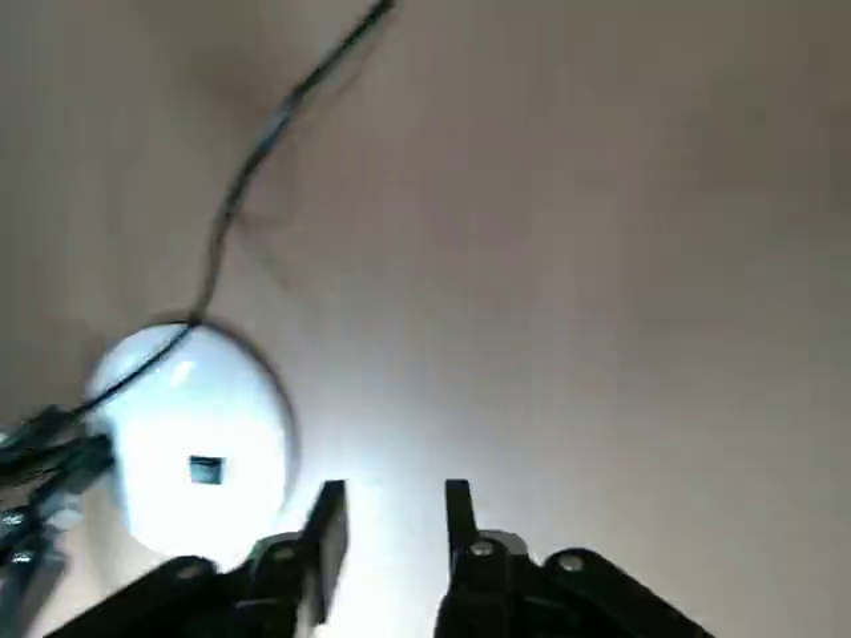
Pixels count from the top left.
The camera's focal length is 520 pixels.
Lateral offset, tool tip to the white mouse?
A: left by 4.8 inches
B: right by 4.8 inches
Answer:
A
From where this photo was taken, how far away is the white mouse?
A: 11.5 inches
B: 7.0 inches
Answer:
A
